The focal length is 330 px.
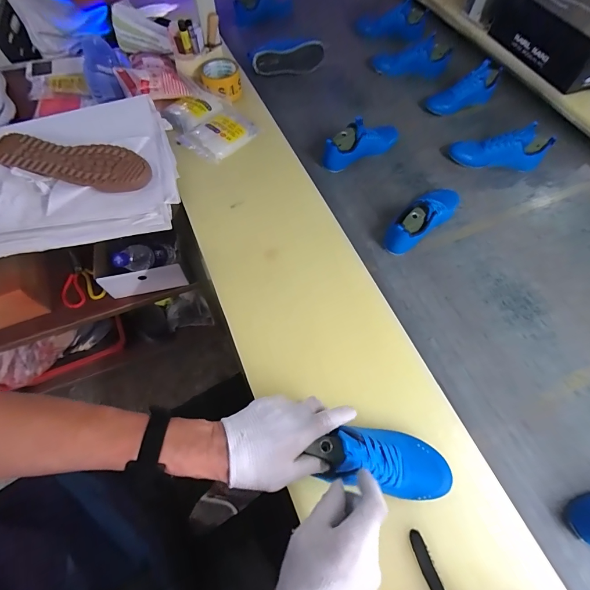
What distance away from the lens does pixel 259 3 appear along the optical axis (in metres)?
1.08

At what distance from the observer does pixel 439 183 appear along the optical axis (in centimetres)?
81.0

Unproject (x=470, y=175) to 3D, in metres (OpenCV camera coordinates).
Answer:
(0.443, -0.302, 0.833)

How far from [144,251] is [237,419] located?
56.8 cm

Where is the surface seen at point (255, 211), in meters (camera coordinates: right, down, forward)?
(-0.077, -0.161, 0.635)

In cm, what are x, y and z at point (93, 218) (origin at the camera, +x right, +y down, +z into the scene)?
(-36.0, -13.6, 58.8)

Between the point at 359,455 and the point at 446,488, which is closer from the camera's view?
the point at 359,455

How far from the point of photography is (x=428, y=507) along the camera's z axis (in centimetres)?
43.2

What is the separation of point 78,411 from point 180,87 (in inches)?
28.96

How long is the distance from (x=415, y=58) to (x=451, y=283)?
80.3 cm

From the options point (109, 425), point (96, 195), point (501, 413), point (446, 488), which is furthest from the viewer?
point (96, 195)

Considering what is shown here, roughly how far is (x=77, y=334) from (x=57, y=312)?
0.20 metres

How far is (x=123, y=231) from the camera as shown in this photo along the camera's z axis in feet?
1.96

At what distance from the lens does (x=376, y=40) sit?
1.11 metres

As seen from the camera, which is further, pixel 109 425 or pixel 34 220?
pixel 34 220

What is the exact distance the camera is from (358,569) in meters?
0.28

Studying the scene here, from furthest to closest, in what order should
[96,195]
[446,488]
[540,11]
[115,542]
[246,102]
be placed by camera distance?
[540,11]
[246,102]
[96,195]
[446,488]
[115,542]

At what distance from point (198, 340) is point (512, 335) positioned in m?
0.95

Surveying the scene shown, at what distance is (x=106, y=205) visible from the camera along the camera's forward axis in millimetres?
595

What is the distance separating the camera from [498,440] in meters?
0.52

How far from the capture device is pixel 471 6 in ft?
3.71

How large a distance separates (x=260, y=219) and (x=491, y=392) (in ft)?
1.67

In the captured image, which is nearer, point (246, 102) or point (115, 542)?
point (115, 542)
